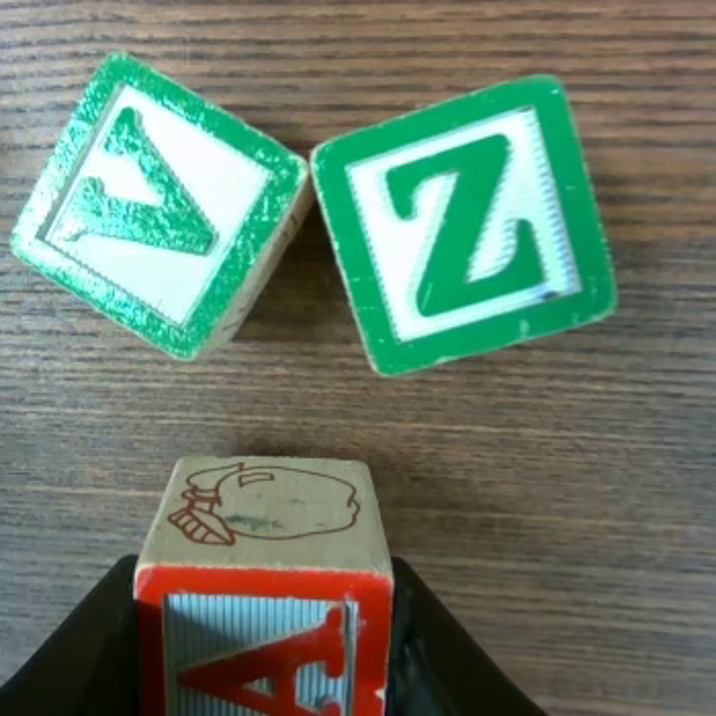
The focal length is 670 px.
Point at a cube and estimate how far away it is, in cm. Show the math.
Position in the image: (455, 193)
Opposite edges: (341, 262), (593, 190)
Span in the image = √((593 − 341)² + (262 − 190)²) = 262 px
True span ≈ 3.1 cm
Depth = focal length × true span ÷ span in the image = 670 × 3.1 ÷ 262 = 7.9 cm
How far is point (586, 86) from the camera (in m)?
0.105
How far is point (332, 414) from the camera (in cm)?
11.6
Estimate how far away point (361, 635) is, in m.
0.077
